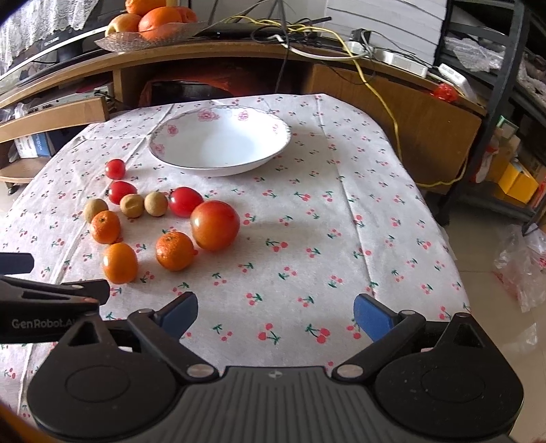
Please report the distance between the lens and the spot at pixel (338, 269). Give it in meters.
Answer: 0.21
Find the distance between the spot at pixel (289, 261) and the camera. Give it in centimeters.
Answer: 22
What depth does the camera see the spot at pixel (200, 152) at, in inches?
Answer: 12
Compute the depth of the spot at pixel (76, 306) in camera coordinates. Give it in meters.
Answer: 0.09
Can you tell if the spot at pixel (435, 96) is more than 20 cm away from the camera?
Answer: yep
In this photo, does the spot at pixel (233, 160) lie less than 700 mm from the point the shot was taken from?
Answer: yep
